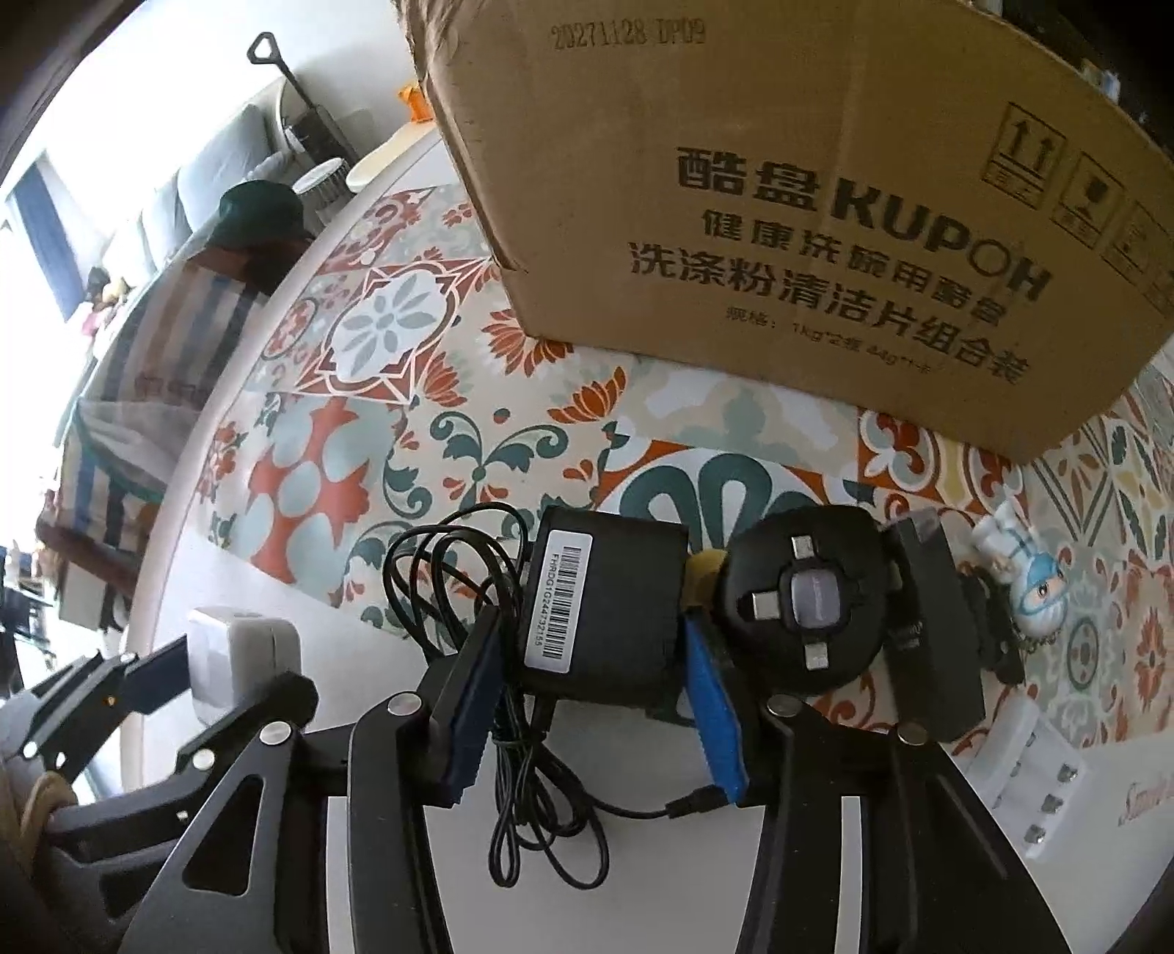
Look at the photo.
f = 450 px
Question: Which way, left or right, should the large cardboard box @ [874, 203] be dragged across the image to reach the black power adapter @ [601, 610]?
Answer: left

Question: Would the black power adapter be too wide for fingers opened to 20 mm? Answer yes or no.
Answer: yes

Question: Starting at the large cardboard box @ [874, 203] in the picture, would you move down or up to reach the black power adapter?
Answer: down

